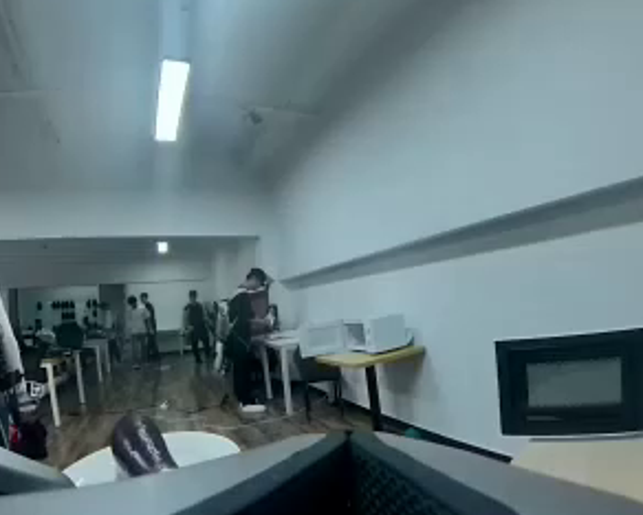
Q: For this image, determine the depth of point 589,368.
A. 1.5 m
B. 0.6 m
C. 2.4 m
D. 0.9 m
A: B
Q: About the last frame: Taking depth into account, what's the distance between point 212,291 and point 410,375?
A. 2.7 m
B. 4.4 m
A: B
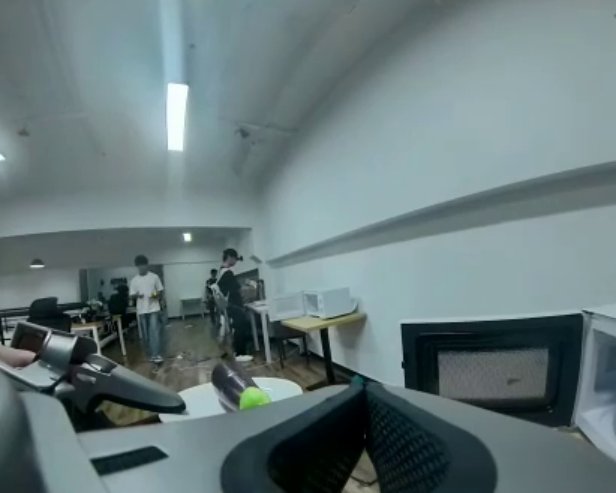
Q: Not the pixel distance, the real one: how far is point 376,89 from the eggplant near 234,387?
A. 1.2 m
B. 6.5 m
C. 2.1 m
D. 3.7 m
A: C
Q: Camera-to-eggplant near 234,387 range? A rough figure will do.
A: 0.2 m.
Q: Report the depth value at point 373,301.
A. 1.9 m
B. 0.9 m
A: A
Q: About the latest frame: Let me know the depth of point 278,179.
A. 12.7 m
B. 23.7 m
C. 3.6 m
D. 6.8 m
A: C
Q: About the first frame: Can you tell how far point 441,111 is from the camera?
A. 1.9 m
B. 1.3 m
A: A
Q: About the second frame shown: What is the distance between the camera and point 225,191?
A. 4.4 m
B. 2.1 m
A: A
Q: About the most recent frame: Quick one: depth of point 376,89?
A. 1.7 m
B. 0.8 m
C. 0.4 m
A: A
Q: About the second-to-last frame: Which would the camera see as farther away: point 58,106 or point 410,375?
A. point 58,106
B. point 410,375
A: A
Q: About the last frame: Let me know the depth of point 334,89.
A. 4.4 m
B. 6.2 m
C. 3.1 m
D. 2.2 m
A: D
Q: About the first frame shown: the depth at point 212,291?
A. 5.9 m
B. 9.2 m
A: A
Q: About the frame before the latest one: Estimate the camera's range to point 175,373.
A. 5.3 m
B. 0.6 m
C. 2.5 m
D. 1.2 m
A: A
